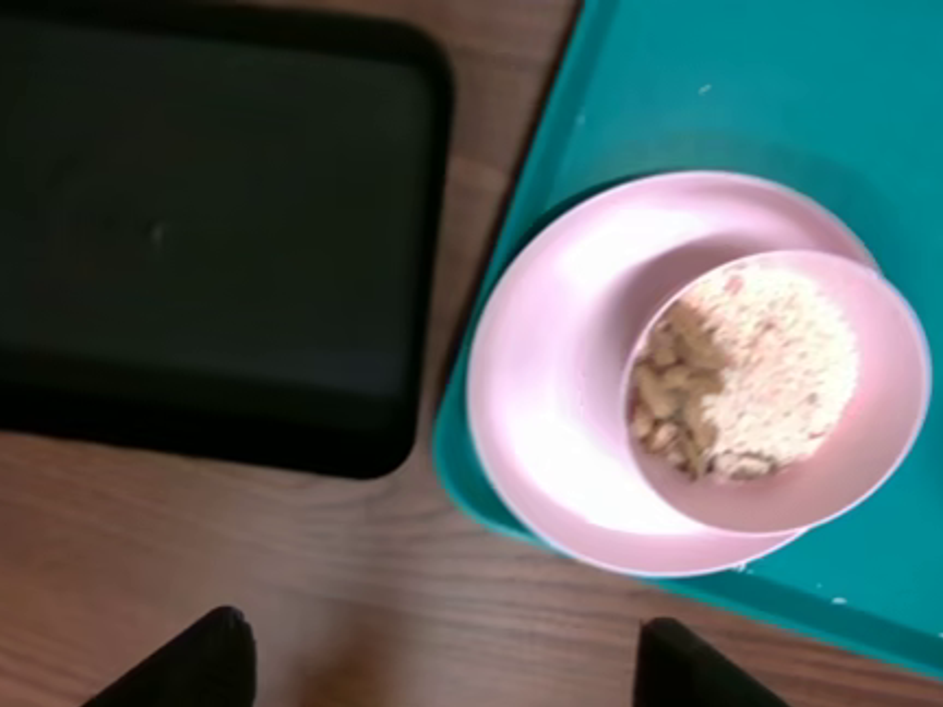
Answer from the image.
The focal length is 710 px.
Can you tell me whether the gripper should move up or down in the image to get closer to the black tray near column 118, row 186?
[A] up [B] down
A

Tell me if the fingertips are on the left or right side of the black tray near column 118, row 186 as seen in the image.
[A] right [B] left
A

